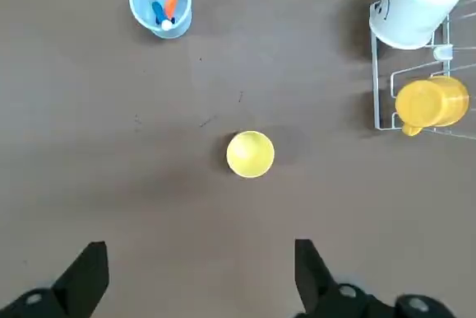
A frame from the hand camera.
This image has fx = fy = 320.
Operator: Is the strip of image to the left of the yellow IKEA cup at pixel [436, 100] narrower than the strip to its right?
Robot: No.
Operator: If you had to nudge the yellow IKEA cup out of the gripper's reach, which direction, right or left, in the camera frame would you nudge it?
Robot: Right.
